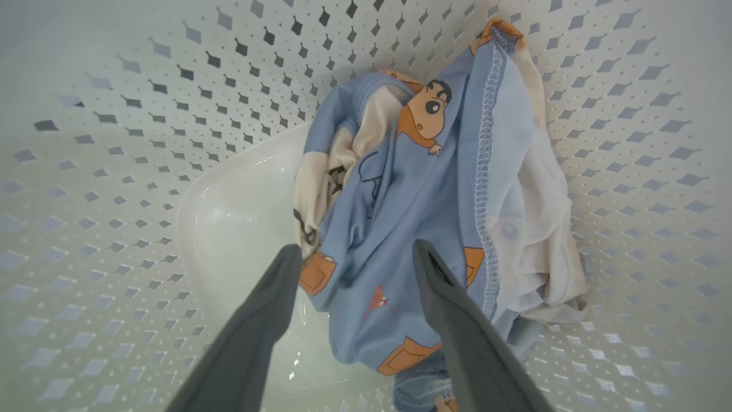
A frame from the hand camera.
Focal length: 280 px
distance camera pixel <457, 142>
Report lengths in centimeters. 12.5 centimeters.
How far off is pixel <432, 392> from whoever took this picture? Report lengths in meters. 0.143 meters.
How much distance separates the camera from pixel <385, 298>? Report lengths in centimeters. 12.5 centimeters.
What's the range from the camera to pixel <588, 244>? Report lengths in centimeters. 15.7 centimeters.
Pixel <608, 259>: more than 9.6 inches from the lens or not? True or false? False.
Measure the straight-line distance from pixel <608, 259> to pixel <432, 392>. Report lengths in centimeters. 11.9 centimeters.
